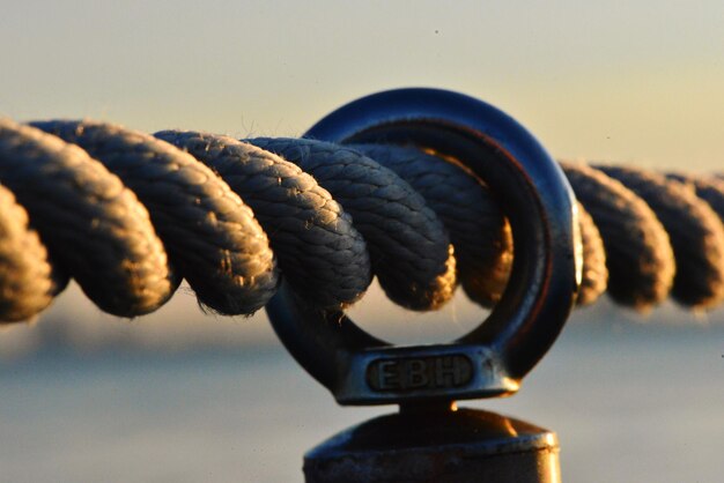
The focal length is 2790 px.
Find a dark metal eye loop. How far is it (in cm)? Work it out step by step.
Location: (524, 290)
Opposite edges: (401, 403), (501, 112)
Size in the image = √((501 - 401)² + (403 - 112)²) = 308 px
Physical size ≈ 6.8 cm
Distance = focal length · physical size / size in the image = 2790 · 6.8 / 308 = 61.6 cm
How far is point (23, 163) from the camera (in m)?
0.509
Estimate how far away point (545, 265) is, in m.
0.612
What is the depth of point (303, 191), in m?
0.573
